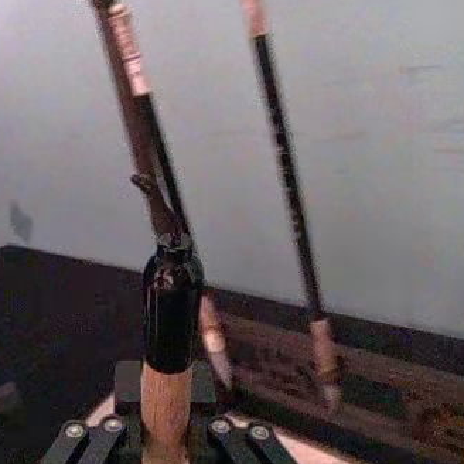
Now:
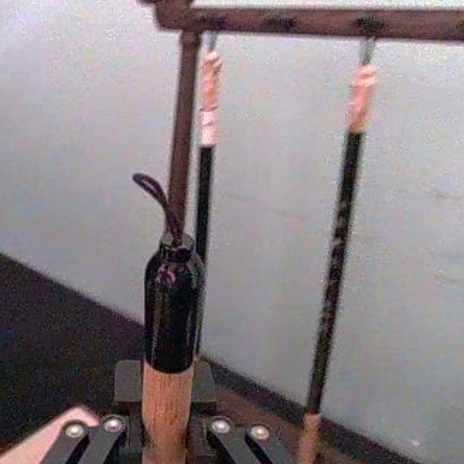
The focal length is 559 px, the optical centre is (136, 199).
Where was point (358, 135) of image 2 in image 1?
[263, 37]
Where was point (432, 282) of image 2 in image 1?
[432, 157]
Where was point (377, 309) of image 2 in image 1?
[389, 200]
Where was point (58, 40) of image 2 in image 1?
[26, 37]
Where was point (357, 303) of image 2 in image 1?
[369, 200]
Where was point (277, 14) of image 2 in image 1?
out of view
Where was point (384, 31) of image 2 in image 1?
out of view
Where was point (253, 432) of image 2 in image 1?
on the gripper
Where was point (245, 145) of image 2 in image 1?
[218, 79]
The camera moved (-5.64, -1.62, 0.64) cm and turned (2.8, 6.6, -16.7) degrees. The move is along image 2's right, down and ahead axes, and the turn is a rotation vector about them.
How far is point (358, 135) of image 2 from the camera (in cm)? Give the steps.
Match in image 1: (263, 37)
Lens distortion: small
Corrected for the turn = (263, 37) rotated by (-2.8, -6.6, 16.7) degrees = (232, 102)
Parallax in x = 232 - 358 = -126 px
Pixels from centre = 232 - 136 = 96 px
Depth = (focal length × move right - pixels from centre × move ahead) / parallax = (559 × (-5.64) - 96 × 0.64) / (-126) = (-3152.76 - 61.44) / (-126) = -3214.2 / (-126) = 25.5 cm
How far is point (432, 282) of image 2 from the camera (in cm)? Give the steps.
Match in image 1: (432, 157)
Lens distortion: small
Corrected for the turn = (432, 157) rotated by (-2.8, -6.6, 16.7) degrees = (351, 259)
Parallax in x = 351 - 432 = -81 px
Pixels from centre = 351 - 136 = 215 px
Depth = (focal length × move right - pixels from centre × move ahead) / parallax = (559 × (-5.64) - 215 × 0.64) / (-81) = (-3152.76 - 137.6) / (-81) = -3290.36 / (-81) = 40.6 cm
